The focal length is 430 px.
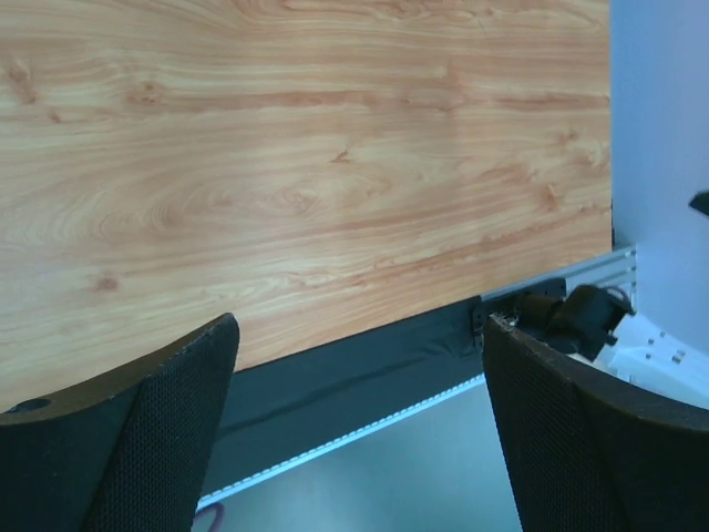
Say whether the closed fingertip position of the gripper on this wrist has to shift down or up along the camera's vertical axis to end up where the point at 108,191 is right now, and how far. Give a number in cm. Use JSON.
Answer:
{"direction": "up", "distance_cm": 8.8}

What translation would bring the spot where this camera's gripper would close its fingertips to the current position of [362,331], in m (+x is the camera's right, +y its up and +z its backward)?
(0.002, -0.054, -0.369)

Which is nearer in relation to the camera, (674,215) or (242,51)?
(242,51)

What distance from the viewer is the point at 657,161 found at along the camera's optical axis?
0.72m

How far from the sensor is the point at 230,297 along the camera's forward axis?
1.429 feet

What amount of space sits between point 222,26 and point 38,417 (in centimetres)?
42.6

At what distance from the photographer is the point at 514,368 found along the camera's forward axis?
117 mm

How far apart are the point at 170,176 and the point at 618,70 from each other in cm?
75.0

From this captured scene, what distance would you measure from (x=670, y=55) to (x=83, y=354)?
88.8 centimetres

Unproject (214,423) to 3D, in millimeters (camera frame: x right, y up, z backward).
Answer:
(-43, -45, -126)

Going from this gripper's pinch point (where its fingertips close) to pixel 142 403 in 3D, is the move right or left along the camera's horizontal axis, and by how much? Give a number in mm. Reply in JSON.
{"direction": "left", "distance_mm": 42}

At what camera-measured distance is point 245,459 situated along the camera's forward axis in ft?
1.50

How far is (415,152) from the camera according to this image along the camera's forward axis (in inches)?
20.69

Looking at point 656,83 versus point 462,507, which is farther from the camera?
point 656,83

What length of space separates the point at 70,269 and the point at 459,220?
43.6cm

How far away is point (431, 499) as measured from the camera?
1.959 feet

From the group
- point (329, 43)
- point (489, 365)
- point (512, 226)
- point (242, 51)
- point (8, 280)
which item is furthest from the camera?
point (512, 226)

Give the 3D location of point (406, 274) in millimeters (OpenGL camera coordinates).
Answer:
(55, -6, -539)

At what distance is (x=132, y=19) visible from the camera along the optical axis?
36.5cm

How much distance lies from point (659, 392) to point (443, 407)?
0.25m

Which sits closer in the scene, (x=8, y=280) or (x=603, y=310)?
(x=8, y=280)

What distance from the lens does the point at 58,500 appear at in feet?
0.20

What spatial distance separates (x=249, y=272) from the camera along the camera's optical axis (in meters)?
0.44

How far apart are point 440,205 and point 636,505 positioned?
1.656 ft

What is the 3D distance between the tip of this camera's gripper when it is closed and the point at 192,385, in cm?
5.9

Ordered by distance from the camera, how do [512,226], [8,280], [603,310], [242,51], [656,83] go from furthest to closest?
[656,83] > [512,226] > [603,310] > [242,51] > [8,280]

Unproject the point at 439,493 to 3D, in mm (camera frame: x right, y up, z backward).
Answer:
(109, -316, -603)
